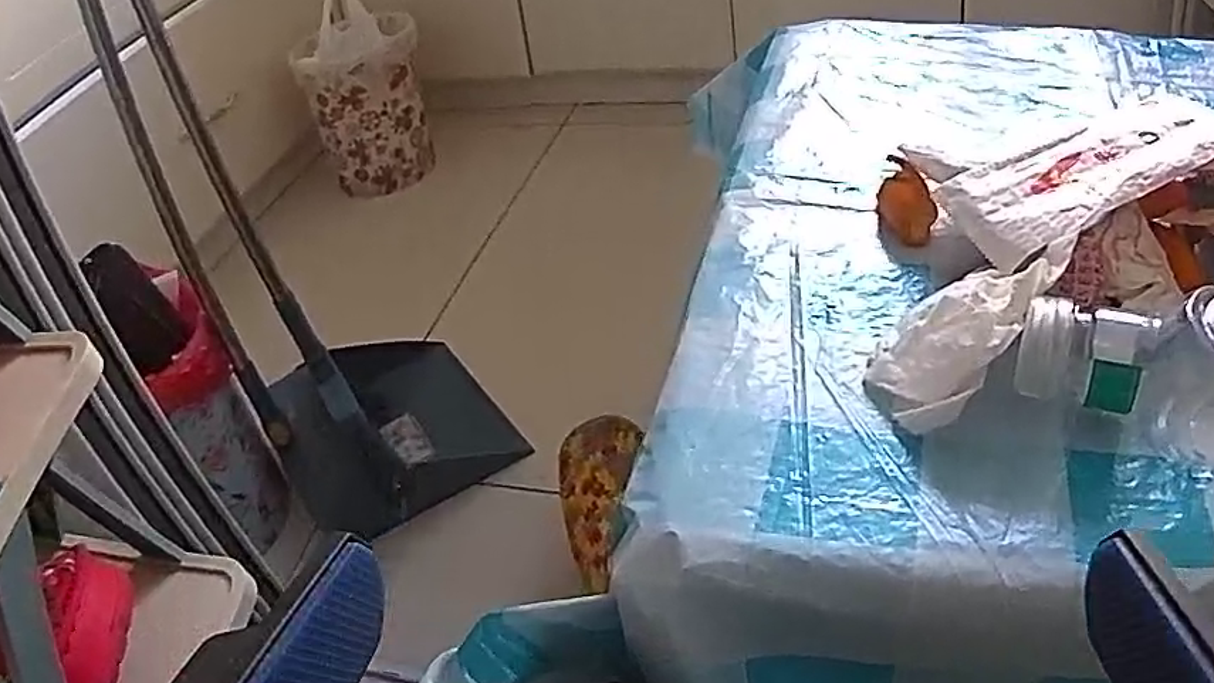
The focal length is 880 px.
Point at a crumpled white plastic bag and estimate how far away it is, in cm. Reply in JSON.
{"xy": [949, 337], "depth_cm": 32.6}
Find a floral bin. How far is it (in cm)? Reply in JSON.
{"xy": [364, 110], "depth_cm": 127.8}
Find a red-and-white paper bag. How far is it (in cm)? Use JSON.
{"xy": [1092, 173], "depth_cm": 37.1}
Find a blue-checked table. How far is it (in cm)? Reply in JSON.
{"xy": [1020, 607], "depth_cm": 26.9}
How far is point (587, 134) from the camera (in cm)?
147.2
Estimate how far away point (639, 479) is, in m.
0.324
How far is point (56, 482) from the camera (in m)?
0.363
